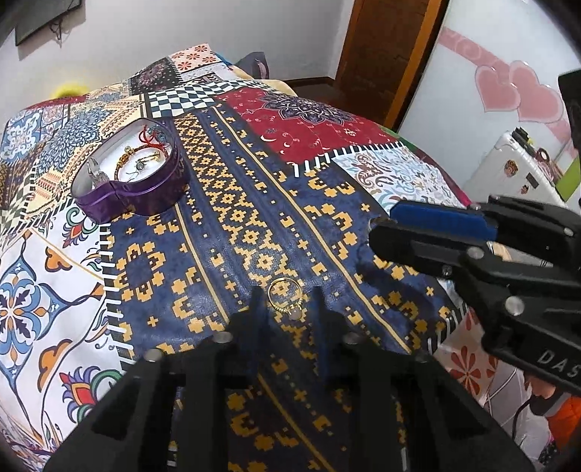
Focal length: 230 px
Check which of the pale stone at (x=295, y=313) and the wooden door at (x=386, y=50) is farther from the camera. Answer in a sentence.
Checking the pale stone at (x=295, y=313) against the wooden door at (x=386, y=50), the farther from the camera turns out to be the wooden door.
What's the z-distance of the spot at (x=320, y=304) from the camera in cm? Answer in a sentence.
The scene depth at the spot at (x=320, y=304) is 10cm.
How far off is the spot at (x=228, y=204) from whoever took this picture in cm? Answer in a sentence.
In camera coordinates, the spot at (x=228, y=204) has a depth of 15cm.
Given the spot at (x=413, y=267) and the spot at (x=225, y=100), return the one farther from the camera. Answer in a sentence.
Looking at the spot at (x=413, y=267) and the spot at (x=225, y=100), the one further back is the spot at (x=225, y=100).
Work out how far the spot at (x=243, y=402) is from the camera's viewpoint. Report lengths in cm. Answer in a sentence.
From the lens, the spot at (x=243, y=402) is about 9cm away.
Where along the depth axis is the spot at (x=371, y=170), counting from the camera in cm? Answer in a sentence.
The spot at (x=371, y=170) is at a depth of 18cm.
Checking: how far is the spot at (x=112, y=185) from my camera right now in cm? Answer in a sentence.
Along the camera's viewing axis, the spot at (x=112, y=185) is 12cm out.
